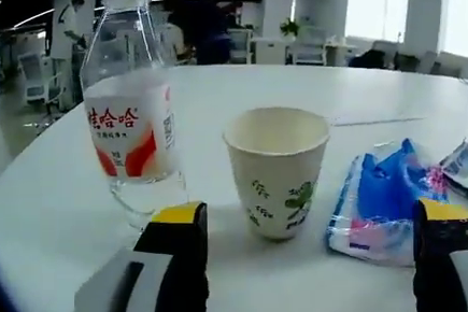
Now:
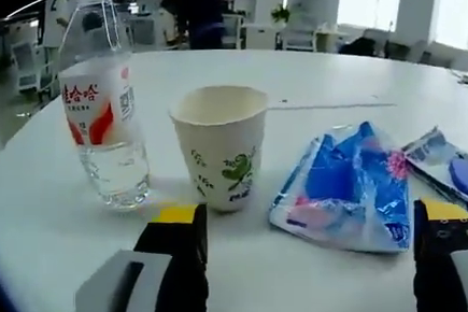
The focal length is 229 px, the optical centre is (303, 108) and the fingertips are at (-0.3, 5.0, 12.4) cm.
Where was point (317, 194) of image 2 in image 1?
[370, 214]
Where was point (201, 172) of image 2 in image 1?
[261, 203]
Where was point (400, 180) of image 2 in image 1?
[441, 194]
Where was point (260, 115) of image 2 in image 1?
[326, 141]
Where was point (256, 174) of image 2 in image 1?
[313, 200]
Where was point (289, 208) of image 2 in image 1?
[347, 231]
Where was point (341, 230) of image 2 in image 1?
[402, 249]
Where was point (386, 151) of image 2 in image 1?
[425, 167]
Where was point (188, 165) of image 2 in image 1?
[241, 193]
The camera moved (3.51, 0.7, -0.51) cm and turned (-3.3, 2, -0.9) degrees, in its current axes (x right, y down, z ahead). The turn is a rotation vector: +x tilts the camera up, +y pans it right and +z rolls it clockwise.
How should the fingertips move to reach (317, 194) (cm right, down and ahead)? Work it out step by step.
Match in image 1: (370, 214)
Lens distortion: too large to triangulate
Depth ≈ 17.4 cm
Right of the camera ≈ 1.2 cm
Down from the camera ≈ 6.8 cm
From the fingertips = (right, down, depth) − fingertips = (1.2, 6.8, 17.4) − (-0.3, 5.0, 12.4) = (1.5, 1.8, 5.0) cm
Between the fingers? no
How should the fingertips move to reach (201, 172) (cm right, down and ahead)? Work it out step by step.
Match in image 1: (261, 203)
Lens distortion: too large to triangulate
Depth ≈ 13.4 cm
Right of the camera ≈ -6.6 cm
Down from the camera ≈ 4.1 cm
From the fingertips = (right, down, depth) − fingertips = (-6.6, 4.1, 13.4) − (-0.3, 5.0, 12.4) = (-6.3, -0.9, 1.0) cm
Between the fingers? no
